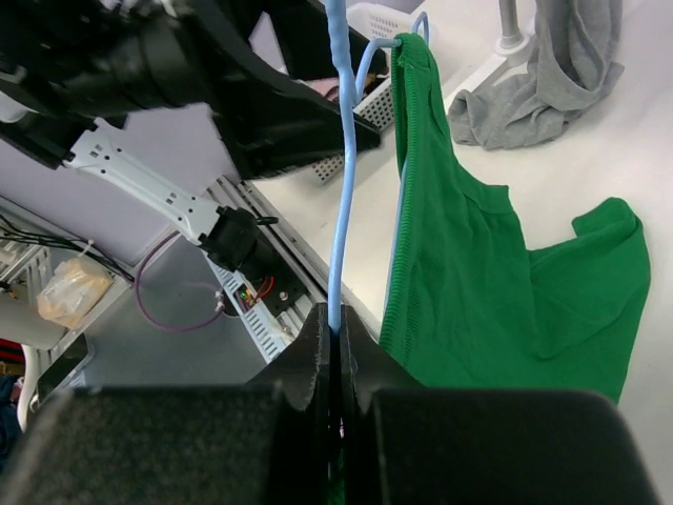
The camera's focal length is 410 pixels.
Length of the straight line joining the surface at (x=116, y=78) and the surface at (x=367, y=244) (inches)? Leave out the unit.
17.7
Is it the surface at (x=116, y=78) or the surface at (x=382, y=382) that's farther from the camera?
surface at (x=116, y=78)
Please estimate how far the surface at (x=514, y=165) lies from the surface at (x=168, y=342). Use inches. Leave out the unit.
25.6
Does the surface at (x=168, y=342) lie farther from the camera than the surface at (x=514, y=165)? True or false?
True
